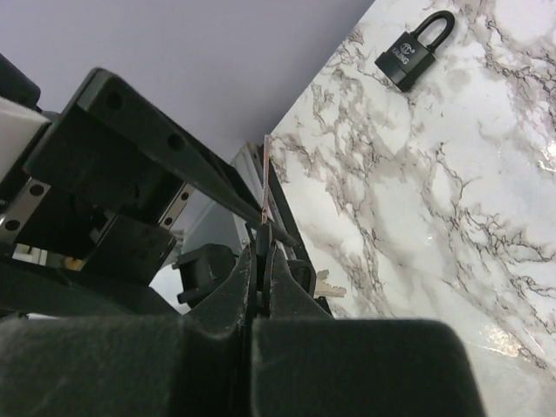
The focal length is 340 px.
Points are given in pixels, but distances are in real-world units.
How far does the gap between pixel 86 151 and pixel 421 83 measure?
0.365 meters

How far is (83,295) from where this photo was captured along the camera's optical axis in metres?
0.163

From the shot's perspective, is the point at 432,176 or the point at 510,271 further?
the point at 432,176

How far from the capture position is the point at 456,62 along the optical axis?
36.2 cm

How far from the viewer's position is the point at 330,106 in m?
0.501

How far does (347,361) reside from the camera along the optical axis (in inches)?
1.23

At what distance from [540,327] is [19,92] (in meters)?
0.396

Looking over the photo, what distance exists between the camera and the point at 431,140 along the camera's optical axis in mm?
368

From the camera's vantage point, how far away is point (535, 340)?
0.869 ft

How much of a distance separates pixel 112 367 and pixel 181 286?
1.319 ft

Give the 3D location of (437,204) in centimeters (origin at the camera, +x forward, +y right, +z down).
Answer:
(34.8, 16.4, -0.4)

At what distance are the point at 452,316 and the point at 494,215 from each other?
10.1 centimetres

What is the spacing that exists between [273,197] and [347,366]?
53.7 centimetres

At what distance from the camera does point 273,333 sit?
1.30 inches

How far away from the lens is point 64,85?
478 millimetres

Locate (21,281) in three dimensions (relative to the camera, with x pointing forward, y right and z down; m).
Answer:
(0.148, -0.112, 0.032)

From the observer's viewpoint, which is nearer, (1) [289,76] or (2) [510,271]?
(2) [510,271]

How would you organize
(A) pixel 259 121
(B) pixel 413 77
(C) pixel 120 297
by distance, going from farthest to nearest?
(A) pixel 259 121 → (B) pixel 413 77 → (C) pixel 120 297

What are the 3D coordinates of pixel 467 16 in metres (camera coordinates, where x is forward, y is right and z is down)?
(0.363, 0.203, -0.206)

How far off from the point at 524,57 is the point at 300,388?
0.393 meters

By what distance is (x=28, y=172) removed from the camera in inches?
5.54

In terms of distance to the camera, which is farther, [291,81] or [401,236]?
[291,81]

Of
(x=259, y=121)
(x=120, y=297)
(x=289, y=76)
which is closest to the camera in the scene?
(x=120, y=297)
